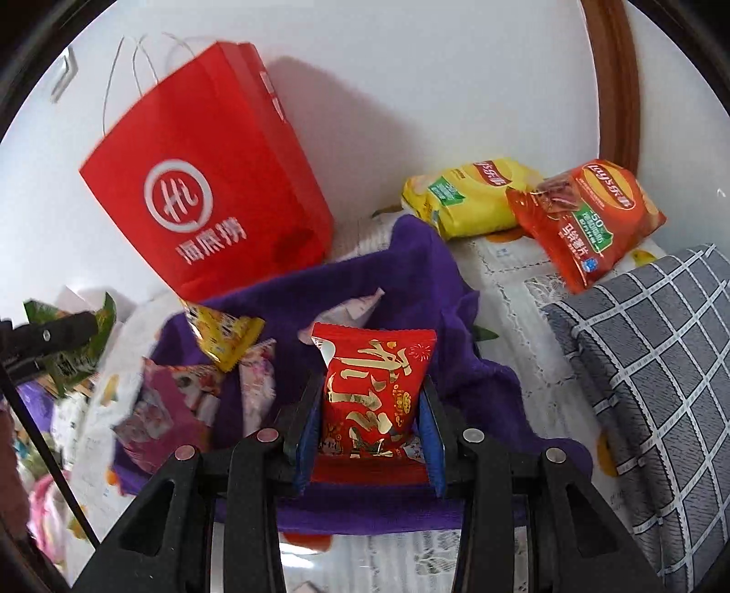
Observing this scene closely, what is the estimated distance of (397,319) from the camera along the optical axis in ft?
0.73

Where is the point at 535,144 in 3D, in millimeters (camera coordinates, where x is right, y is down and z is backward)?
(245, -246, -309)

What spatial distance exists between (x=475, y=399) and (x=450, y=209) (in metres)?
0.18

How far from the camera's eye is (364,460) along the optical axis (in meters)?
0.09

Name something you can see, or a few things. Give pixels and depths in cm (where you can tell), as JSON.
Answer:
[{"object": "orange chip bag", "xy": [589, 219], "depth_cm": 17.9}, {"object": "yellow chip bag", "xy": [470, 201], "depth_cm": 24.9}, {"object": "grey checked cushion", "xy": [648, 388]}]

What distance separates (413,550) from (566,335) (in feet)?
0.53

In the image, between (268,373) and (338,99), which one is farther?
(338,99)

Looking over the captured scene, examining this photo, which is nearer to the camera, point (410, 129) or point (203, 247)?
point (203, 247)

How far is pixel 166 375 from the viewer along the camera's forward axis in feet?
0.46

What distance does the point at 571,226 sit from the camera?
18.2 cm

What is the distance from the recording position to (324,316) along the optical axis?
20.8 cm

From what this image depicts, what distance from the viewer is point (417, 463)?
0.09 m

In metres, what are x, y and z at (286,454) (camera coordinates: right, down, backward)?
(-0.024, 0.041, -0.071)

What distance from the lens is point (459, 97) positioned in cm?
26.8

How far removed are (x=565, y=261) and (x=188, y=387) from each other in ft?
1.11

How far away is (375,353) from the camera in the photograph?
111 millimetres

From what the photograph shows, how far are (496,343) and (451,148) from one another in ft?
0.91

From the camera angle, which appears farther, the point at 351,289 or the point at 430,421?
the point at 351,289
